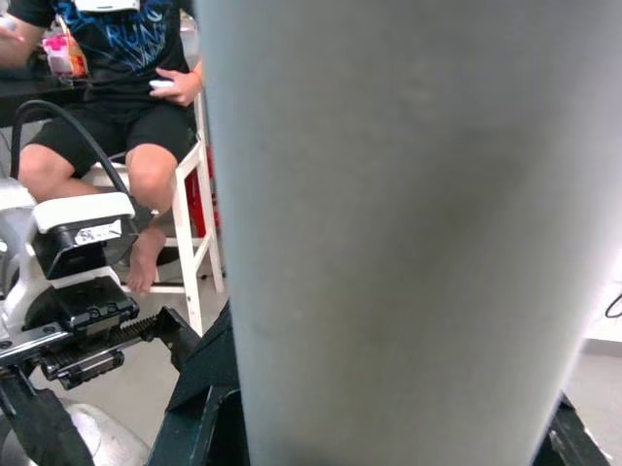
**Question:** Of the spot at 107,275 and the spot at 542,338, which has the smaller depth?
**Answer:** For the spot at 107,275 versus the spot at 542,338, closer to the camera is the spot at 542,338.

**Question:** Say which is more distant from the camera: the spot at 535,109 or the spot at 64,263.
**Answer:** In this photo, of the spot at 535,109 and the spot at 64,263, the more distant one is the spot at 64,263.

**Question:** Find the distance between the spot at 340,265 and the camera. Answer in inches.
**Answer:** The picture puts the spot at 340,265 at a depth of 2.1 inches.

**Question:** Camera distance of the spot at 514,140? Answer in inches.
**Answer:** The camera sees the spot at 514,140 at a depth of 1.9 inches.

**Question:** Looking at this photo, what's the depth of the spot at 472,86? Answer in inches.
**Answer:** The range from the camera to the spot at 472,86 is 1.8 inches.

